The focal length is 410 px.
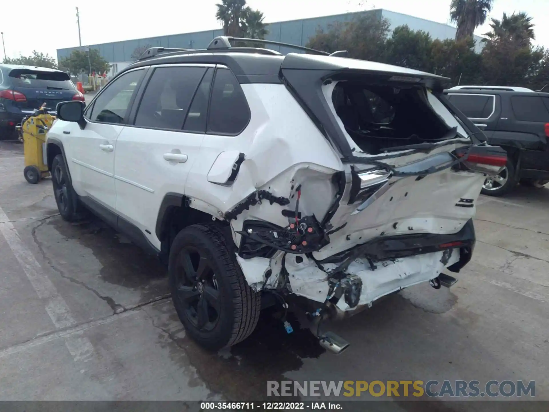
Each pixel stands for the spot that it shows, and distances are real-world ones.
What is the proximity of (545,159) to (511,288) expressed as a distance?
154 inches

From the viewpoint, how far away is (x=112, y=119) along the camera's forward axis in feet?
12.3

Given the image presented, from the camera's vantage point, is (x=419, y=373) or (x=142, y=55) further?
(x=142, y=55)

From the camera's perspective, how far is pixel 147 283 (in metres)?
3.81

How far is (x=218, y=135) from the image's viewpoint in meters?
2.56

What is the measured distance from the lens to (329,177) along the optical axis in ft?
6.90

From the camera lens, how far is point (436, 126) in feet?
10.0

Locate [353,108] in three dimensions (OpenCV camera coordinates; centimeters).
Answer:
(66, -81, 339)

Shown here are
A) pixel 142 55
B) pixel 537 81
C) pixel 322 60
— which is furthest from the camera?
pixel 537 81

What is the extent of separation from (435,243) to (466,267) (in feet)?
6.43

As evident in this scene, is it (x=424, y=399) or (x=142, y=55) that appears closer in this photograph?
(x=424, y=399)

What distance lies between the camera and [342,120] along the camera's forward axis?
313cm

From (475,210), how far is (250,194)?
1800mm

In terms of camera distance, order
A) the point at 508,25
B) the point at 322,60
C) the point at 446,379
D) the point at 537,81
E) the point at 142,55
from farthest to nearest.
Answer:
the point at 508,25 → the point at 537,81 → the point at 142,55 → the point at 446,379 → the point at 322,60

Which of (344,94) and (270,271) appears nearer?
(270,271)

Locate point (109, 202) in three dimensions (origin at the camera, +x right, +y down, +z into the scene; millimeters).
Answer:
(-1581, -34, 3881)

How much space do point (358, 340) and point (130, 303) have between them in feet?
6.27

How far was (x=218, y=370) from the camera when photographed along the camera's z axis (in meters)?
2.68

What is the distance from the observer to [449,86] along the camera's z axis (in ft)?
10.5

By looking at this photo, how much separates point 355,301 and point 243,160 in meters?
1.02

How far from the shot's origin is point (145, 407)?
2.37 metres

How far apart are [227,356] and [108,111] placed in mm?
2566

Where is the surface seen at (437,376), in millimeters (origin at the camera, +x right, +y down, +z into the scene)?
(1104, 1160, 2752)
